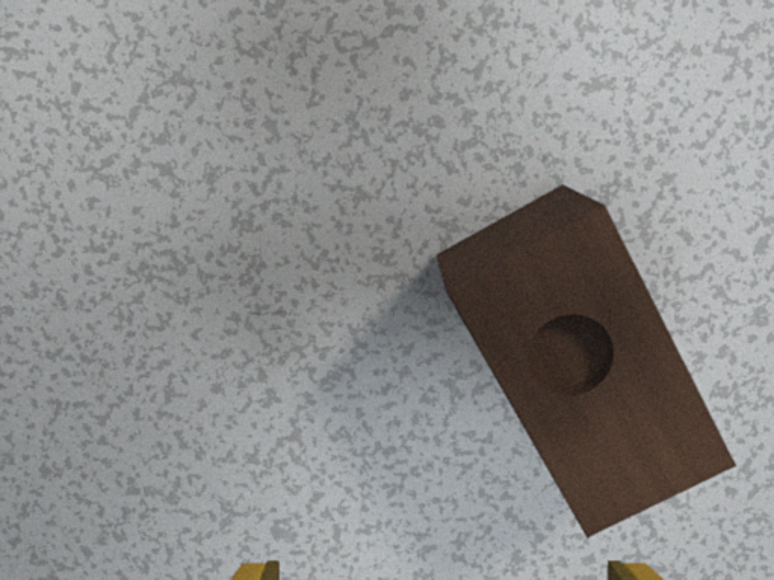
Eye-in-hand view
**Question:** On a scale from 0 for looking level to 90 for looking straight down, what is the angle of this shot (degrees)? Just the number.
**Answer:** 76

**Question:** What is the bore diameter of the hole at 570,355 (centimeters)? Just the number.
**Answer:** 2.0

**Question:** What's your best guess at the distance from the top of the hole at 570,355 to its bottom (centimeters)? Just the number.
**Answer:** 0.5

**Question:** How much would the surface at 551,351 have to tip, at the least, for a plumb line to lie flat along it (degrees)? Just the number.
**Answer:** 90

